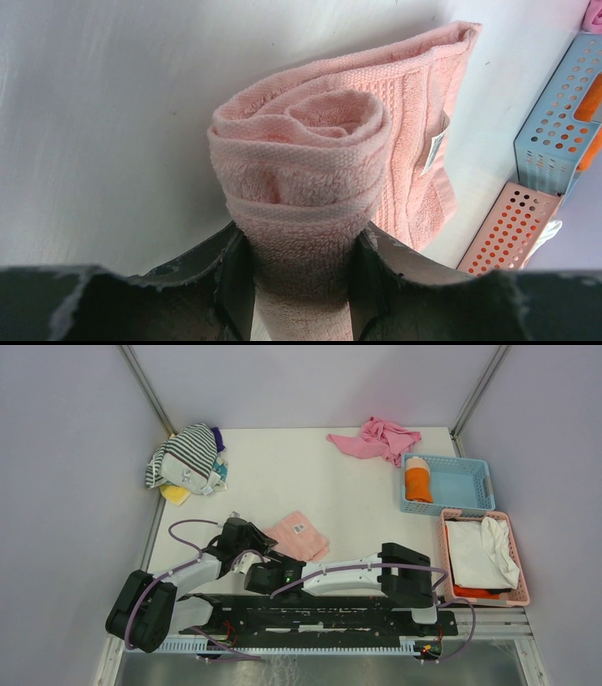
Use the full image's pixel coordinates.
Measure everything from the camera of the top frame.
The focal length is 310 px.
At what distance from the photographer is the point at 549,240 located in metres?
0.666

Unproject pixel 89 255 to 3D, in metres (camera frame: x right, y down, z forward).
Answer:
(-0.075, 0.029, 0.106)

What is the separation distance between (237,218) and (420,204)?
0.166 metres

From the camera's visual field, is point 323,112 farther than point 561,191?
No

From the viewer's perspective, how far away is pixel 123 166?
10.2 cm

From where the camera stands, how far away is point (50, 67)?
3.13 inches

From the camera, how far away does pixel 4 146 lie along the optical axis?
0.080m

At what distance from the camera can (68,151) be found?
89 millimetres

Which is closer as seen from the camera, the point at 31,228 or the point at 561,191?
the point at 31,228

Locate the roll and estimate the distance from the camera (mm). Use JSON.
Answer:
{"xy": [305, 163], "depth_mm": 91}

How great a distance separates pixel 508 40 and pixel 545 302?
0.337 meters

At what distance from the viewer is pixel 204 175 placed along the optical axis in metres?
0.124

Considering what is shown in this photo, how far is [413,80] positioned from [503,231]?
0.507 meters

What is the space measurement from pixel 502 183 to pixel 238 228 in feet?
1.897

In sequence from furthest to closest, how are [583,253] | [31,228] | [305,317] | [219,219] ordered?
[583,253]
[219,219]
[305,317]
[31,228]

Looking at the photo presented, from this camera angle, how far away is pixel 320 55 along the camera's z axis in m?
0.140

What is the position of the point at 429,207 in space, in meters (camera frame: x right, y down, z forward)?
(0.098, 0.029, 0.243)

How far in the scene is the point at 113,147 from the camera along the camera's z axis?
97 millimetres
